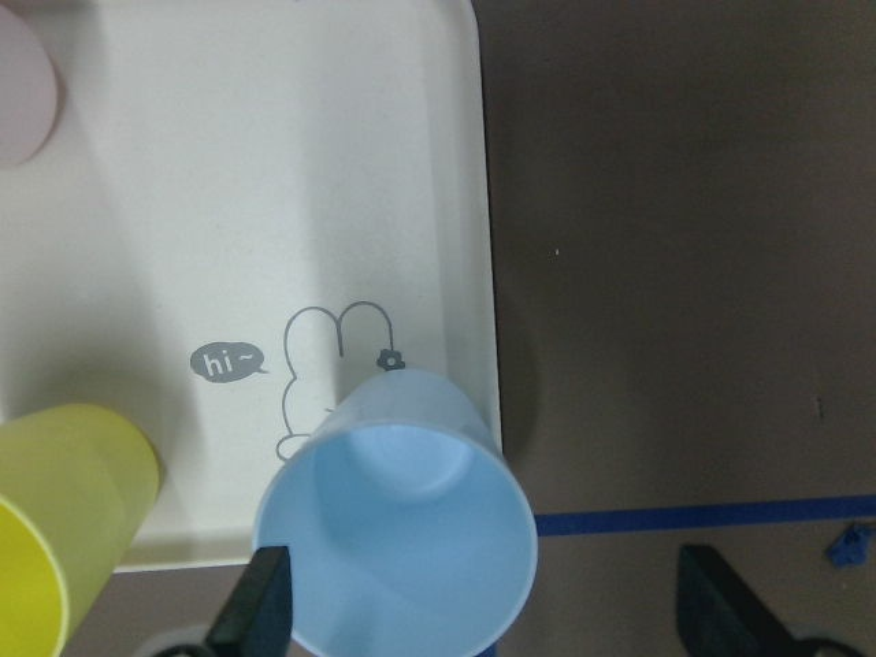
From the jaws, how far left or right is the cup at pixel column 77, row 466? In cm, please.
left by 12.8 centimetres

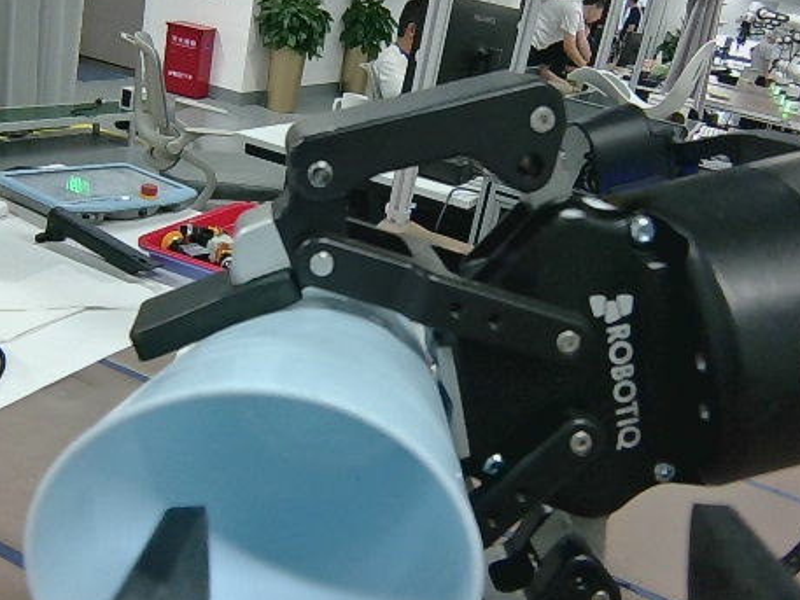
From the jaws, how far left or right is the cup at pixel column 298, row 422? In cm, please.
left by 3.0 centimetres

